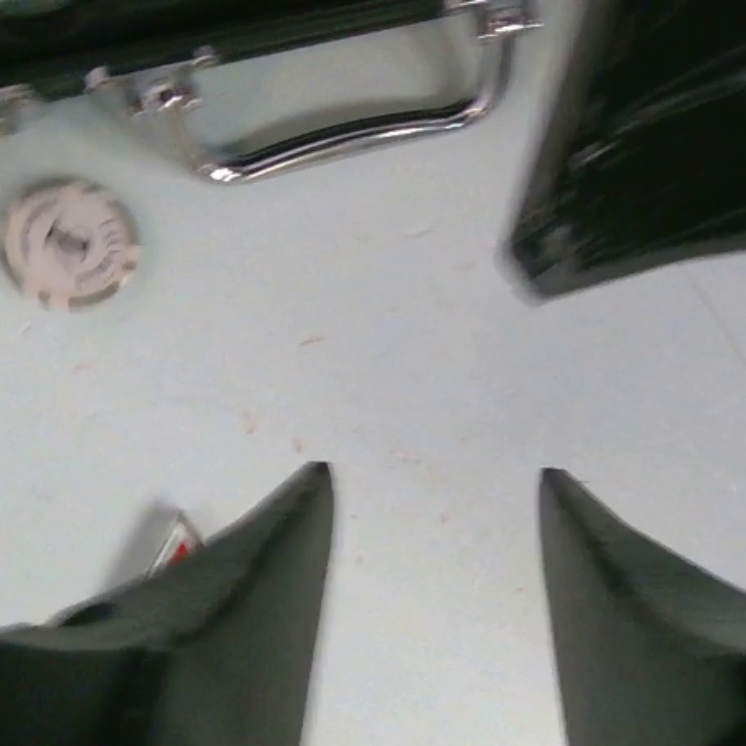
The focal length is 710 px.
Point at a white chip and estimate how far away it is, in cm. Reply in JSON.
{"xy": [68, 234], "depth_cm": 22.4}
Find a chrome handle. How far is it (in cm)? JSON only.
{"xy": [155, 97], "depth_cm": 19.5}
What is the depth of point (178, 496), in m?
0.248
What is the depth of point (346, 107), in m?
0.237
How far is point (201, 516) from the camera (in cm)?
25.2
